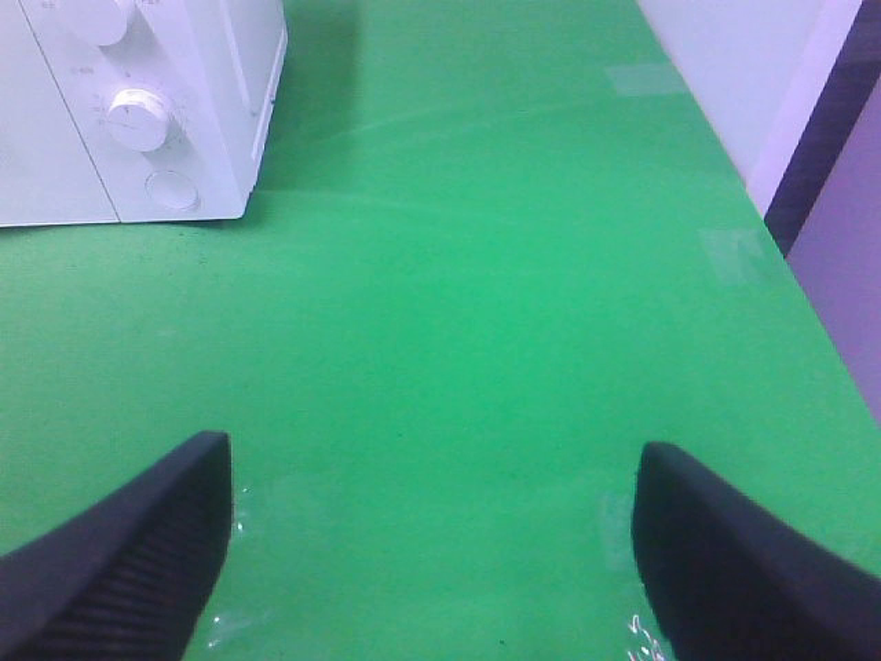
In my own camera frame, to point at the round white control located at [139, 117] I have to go up.
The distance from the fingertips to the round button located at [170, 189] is 17.1 inches.
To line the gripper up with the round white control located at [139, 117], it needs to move 7.1 inches left.
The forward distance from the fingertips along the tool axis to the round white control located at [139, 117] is 13.7 inches.
